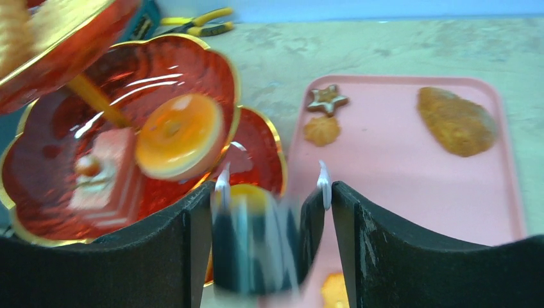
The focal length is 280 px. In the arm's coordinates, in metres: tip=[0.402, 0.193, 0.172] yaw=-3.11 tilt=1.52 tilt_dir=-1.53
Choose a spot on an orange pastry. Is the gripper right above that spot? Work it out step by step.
Orange pastry: pixel (461, 125)
Where the gripper would land: (311, 261)
Error right in the picture: about 0.165 m
Error up in the picture: about 0.114 m
Picture right, in the arm's axes = (cos(yaw), sin(yaw)) = (cos(-3.11), sin(-3.11)) = (-1.000, -0.032)
Picture up, in the arm's axes = (-sin(yaw), cos(yaw)) = (0.032, -1.000)
Move = error right * picture right + error up * picture up = 0.165 * (-1.000, -0.032) + 0.114 * (0.032, -1.000) = (-0.161, -0.119) m
New position = tip + move = (0.402, 0.193) + (-0.161, -0.119) = (0.241, 0.074) m
Length of the move = sqrt((-0.161)^2 + (-0.119)^2) = 0.200 m
Lined up (within 0.02 m)? 0.200 >= 0.02, so no
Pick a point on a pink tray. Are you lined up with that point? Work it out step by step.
Pink tray: pixel (452, 192)
Where the gripper would land: (311, 261)
Error right in the picture: about 0.143 m
Error up in the picture: about 0.056 m
Picture right, in the arm's axes = (cos(yaw), sin(yaw)) = (cos(-3.11), sin(-3.11)) = (-1.000, -0.032)
Picture up, in the arm's axes = (-sin(yaw), cos(yaw)) = (0.032, -1.000)
Move = error right * picture right + error up * picture up = 0.143 * (-1.000, -0.032) + 0.056 * (0.032, -1.000) = (-0.141, -0.061) m
New position = tip + move = (0.402, 0.193) + (-0.141, -0.061) = (0.261, 0.132) m
Length of the move = sqrt((-0.141)^2 + (-0.061)^2) = 0.154 m
Lined up (within 0.02 m)? 0.154 >= 0.02, so no
